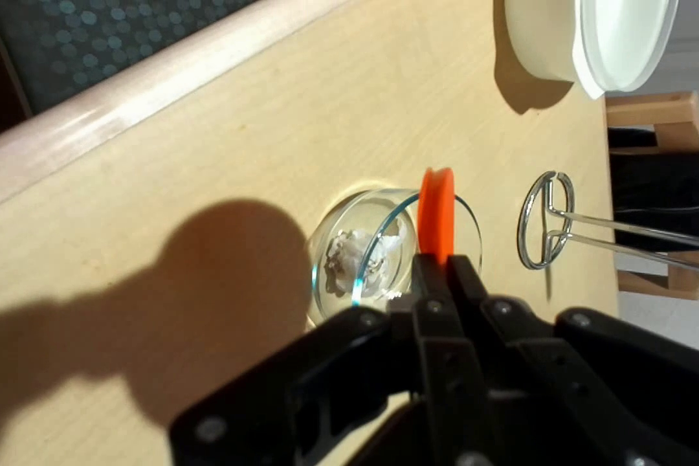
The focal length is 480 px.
What's the camera's distance to the white bowl at (625, 39)? Answer: about 21.0 in
Width across the lid at (436, 214), please. Answer: about 0.5 in
Tell me: the crumpled paper at (345, 255) or the lid at (436, 214), which is nearer the camera? Answer: the lid
Between the lid at (436, 214) and the crumpled paper at (345, 255), how far is it? Answer: about 8.9 in
